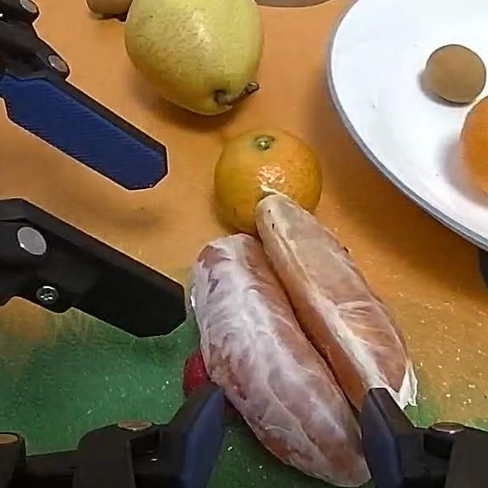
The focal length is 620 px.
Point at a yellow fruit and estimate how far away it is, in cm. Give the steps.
Pixel: (258, 164)
Edge pixels: (215, 196), (316, 157)
Size in the image = sqrt((316 - 215)^2 + (196 - 157)^2) = 108 px
Physical size ≈ 3.8 cm
Distance = focal length * physical size / size in the image = 620 * 3.8 / 108 = 21.8 cm
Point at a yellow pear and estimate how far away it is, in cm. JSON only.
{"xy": [193, 21], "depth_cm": 24.1}
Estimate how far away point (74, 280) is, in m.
0.133
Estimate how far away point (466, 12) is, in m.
0.289
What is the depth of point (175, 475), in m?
0.096
